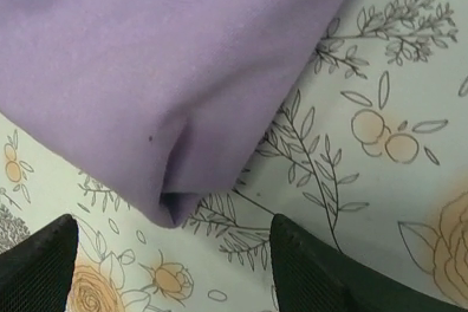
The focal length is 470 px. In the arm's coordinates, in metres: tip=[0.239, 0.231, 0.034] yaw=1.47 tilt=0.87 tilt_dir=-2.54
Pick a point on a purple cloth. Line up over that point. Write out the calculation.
Purple cloth: pixel (137, 17)
Going straight down, the gripper lands at: (210, 206)
Offset right in the picture ≈ -0.015 m
Offset up in the picture ≈ 0.064 m
Picture right, in the arm's axes = (cos(yaw), sin(yaw)) = (cos(1.47), sin(1.47)) = (0.101, 0.995)
Picture up, in the arm's axes = (-sin(yaw), cos(yaw)) = (-0.995, 0.101)
Move = offset right × picture right + offset up × picture up = -0.015 × (0.101, 0.995) + 0.064 × (-0.995, 0.101) = (-0.065, -0.008) m
Target = tip + move = (0.239, 0.231) + (-0.065, -0.008) = (0.174, 0.223) m
Distance to move = √((-0.065)² + (-0.008)²) = 0.065 m
Lined up to begin with (within 0.02 m)? 0.065 ≥ 0.02, so no
